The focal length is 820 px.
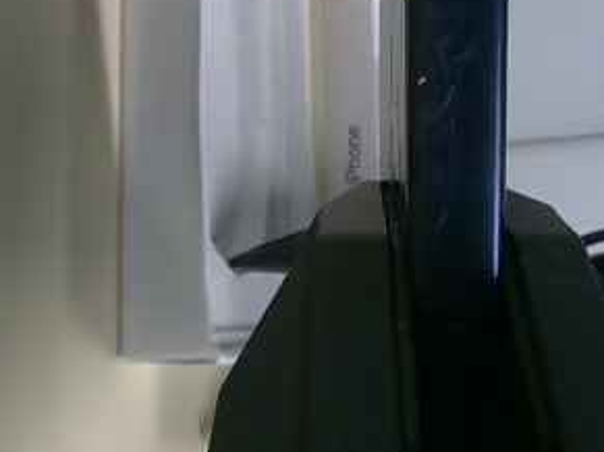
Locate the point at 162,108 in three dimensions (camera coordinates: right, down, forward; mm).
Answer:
(-33, -29, 198)

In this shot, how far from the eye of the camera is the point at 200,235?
19.5cm

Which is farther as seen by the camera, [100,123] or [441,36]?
[100,123]

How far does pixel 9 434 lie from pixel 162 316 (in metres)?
0.046

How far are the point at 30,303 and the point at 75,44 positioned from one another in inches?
2.30

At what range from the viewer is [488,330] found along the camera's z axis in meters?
0.071

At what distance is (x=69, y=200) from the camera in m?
0.180

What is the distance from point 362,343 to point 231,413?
0.45 inches

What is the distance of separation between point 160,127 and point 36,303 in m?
0.053

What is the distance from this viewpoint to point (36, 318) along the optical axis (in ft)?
0.550

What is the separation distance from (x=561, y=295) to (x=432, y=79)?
0.070ft

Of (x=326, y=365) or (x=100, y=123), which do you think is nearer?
(x=326, y=365)

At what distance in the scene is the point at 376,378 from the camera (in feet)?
0.206

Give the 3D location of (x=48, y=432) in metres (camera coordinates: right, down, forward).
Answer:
(-0.051, 0.041, 0.173)

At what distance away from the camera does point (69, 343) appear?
0.587 feet

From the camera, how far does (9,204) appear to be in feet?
0.522

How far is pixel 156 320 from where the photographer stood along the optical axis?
196 mm

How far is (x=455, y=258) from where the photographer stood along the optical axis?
70mm

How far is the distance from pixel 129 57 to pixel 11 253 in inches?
2.49

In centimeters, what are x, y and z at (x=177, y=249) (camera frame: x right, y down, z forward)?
(-2.9, 0.5, 19.6)
